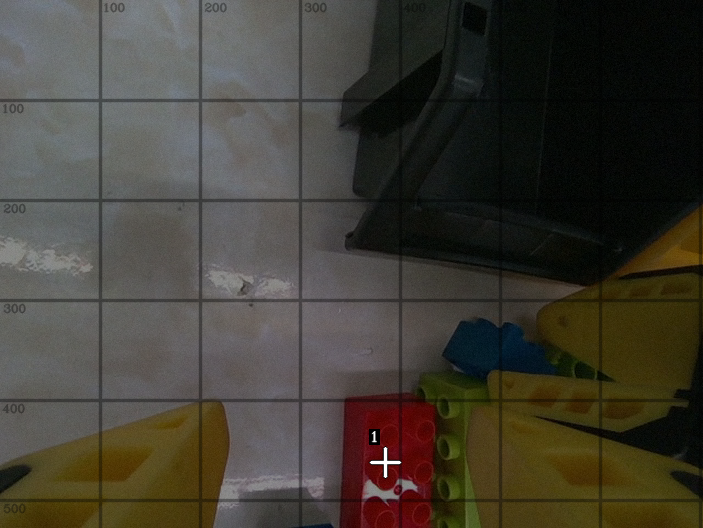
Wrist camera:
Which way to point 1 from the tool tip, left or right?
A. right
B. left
A
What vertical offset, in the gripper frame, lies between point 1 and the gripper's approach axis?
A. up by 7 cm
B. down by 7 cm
B
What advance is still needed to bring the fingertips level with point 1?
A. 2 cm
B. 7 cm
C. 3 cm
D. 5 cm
D
